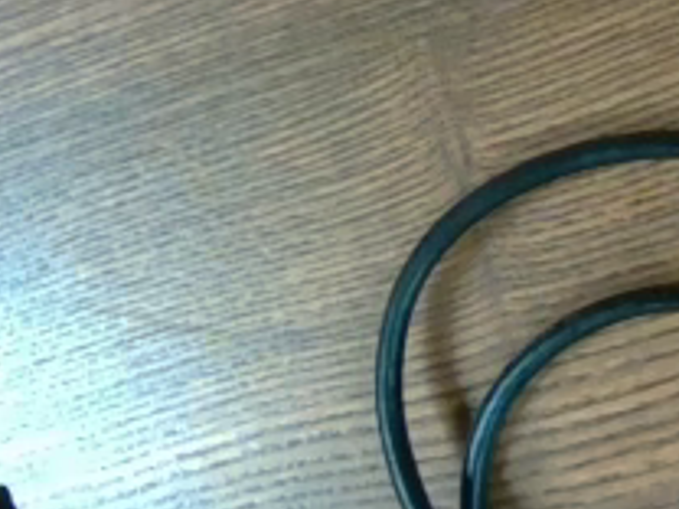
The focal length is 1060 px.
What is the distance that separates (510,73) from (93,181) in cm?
9.6

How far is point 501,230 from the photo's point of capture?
0.703ft

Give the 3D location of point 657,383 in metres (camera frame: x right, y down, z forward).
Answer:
(0.063, 0.026, 0.204)

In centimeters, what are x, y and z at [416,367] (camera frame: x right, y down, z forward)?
(1.7, 2.3, 22.1)

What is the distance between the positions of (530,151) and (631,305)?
1.47 inches

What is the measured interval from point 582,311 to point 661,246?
2.0 centimetres

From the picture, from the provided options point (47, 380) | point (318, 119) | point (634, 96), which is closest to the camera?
point (634, 96)

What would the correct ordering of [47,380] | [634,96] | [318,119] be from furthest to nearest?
1. [47,380]
2. [318,119]
3. [634,96]

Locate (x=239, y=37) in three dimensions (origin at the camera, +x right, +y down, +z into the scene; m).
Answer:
(-0.021, -0.047, 0.234)

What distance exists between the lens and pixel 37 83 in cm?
25.1

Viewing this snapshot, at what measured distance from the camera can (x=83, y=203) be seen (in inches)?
9.74

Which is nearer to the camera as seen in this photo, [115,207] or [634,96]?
[634,96]

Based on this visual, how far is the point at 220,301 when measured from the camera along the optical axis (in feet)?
0.775

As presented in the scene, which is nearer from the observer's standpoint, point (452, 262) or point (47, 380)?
point (452, 262)

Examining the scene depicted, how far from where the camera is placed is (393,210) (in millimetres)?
222

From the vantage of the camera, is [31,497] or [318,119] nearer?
[318,119]

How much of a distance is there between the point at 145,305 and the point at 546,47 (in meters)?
0.103

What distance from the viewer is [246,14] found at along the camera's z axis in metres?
0.234

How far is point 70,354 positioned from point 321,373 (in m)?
0.058

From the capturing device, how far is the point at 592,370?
0.682 ft

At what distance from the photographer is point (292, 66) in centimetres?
23.0

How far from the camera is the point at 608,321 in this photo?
20.4 cm

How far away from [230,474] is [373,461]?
0.032 meters
